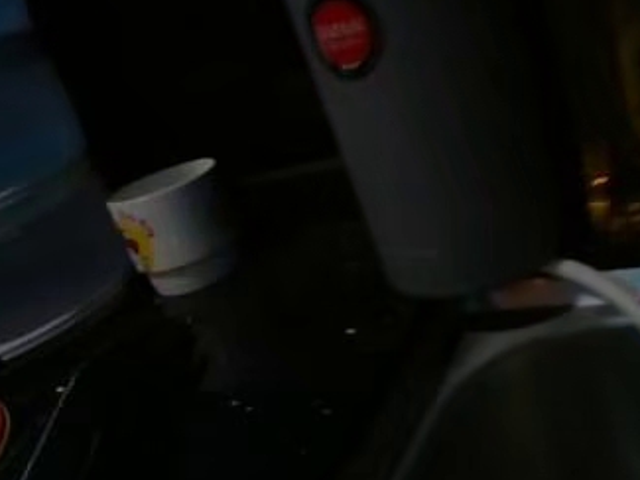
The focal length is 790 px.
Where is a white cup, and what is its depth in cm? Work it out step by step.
Location: (170, 215)
Opposite edges: (128, 250), (223, 212)
Span in pixels = sqrt((223 - 128)^2 + (250 - 212)^2) = 102 px
Actual span ≈ 7.6 cm
Depth = focal length * actual span / span in pixels = 790 * 7.6 / 102 = 58.9 cm
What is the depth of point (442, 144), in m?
0.414
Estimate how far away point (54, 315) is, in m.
0.581
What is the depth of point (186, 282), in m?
0.594
